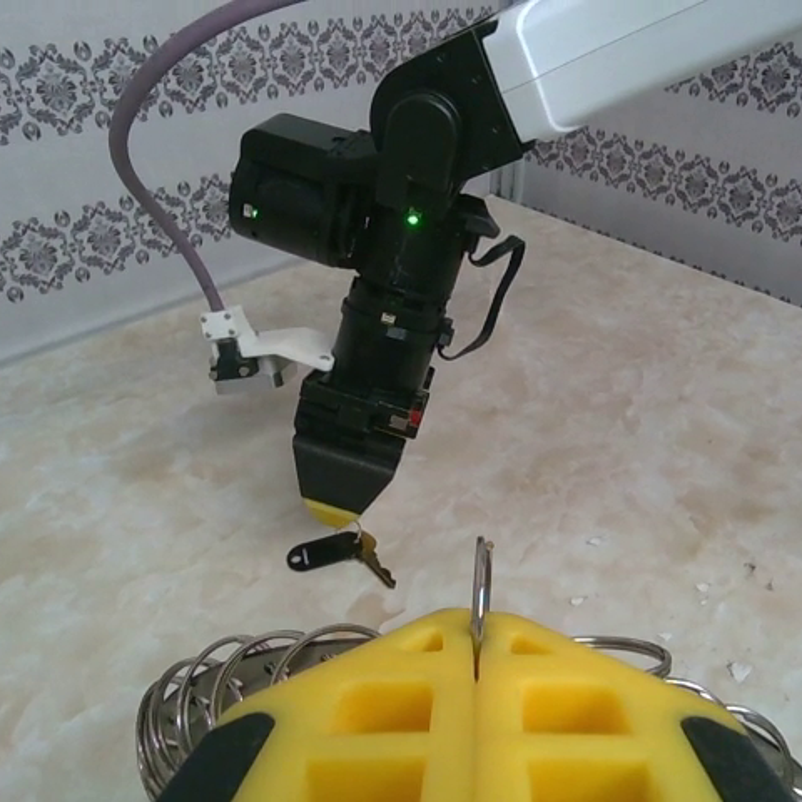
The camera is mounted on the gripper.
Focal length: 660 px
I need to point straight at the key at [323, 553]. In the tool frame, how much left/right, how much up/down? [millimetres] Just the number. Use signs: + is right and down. [-98, 198]
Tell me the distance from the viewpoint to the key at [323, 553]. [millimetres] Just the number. 421
